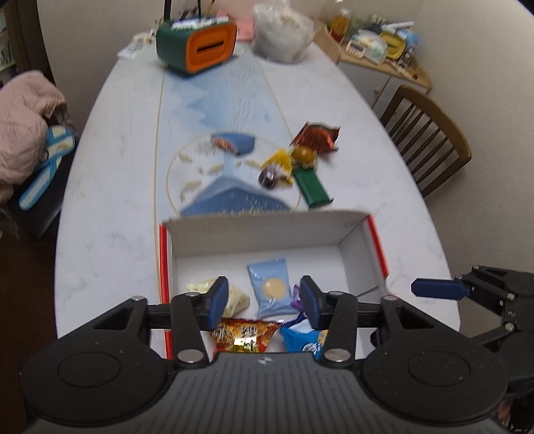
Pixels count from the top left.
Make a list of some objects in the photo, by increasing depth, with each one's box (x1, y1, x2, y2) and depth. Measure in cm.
1. red snack packet: [211, 318, 281, 355], 27.7 cm
2. blue snack packet: [280, 313, 328, 359], 29.4 cm
3. blue snack packet: [247, 258, 298, 319], 36.1 cm
4. white cardboard box: [160, 210, 388, 319], 41.9 cm
5. red snack packet: [291, 123, 340, 154], 48.8 cm
6. clear plastic bag: [252, 0, 315, 63], 61.2 cm
7. brown wooden chair: [380, 85, 472, 197], 93.4 cm

